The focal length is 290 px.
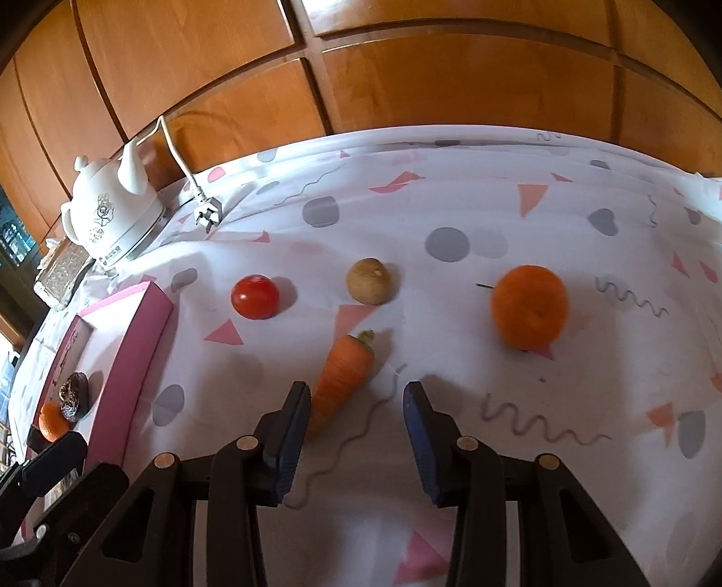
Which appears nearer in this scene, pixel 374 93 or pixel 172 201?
pixel 374 93

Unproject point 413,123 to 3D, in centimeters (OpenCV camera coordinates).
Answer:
(6.3, -20.7, 29.7)

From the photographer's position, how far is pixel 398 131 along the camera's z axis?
0.292 meters

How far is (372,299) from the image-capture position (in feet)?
0.522

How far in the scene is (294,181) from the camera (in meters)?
0.301

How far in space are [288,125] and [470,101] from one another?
230 mm

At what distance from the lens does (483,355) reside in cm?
13.0

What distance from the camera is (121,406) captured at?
0.127m

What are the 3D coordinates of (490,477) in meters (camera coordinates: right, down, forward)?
(0.036, 0.049, 0.059)

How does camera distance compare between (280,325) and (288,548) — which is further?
(280,325)

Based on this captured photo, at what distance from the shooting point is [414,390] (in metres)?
0.109

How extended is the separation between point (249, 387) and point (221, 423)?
0.026 metres

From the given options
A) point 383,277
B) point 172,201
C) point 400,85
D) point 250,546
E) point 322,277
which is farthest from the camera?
point 172,201

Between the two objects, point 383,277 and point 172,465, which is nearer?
point 172,465

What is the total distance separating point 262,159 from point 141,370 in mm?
283

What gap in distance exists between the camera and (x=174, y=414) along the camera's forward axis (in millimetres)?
134

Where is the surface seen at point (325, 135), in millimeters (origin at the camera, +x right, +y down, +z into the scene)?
(-46, -208, 331)

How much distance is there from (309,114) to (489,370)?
1.143 ft

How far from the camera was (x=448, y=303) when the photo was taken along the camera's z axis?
0.155m

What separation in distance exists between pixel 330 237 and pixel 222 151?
295mm

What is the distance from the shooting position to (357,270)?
158mm

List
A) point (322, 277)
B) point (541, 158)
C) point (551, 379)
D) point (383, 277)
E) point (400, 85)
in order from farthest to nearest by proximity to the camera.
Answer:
point (400, 85) → point (541, 158) → point (322, 277) → point (383, 277) → point (551, 379)

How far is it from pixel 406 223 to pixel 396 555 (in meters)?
0.200
